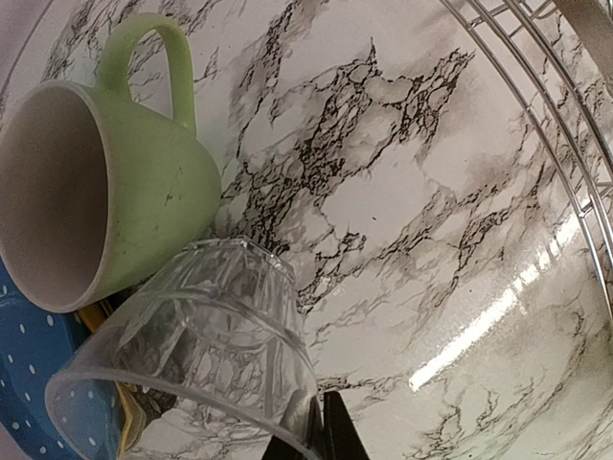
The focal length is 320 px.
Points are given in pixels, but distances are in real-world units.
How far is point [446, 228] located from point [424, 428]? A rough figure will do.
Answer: approx. 135 mm
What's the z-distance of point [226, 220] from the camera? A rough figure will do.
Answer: approx. 180 mm
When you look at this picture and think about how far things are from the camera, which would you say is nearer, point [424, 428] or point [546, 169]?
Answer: point [546, 169]
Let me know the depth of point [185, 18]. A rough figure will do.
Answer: approx. 165 mm
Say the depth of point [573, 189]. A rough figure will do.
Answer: approx. 147 mm
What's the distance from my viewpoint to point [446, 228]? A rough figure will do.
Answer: approx. 163 mm
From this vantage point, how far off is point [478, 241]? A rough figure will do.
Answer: approx. 161 mm
